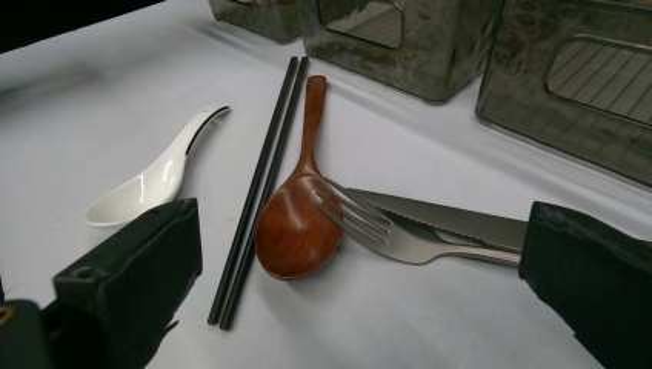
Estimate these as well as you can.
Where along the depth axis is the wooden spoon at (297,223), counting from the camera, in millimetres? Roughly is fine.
158 millimetres
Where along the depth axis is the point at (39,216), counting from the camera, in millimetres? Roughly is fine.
209 millimetres
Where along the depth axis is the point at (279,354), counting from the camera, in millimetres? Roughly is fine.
133 millimetres
